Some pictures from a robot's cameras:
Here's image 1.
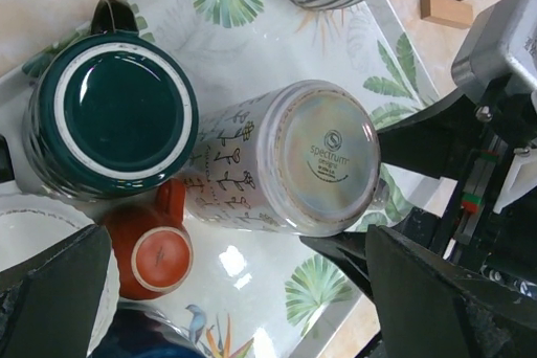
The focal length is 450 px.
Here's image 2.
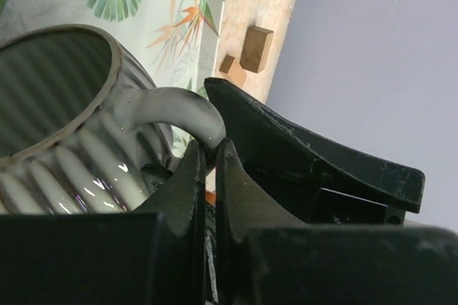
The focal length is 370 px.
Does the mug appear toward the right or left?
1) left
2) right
1
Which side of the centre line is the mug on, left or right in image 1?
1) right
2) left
2
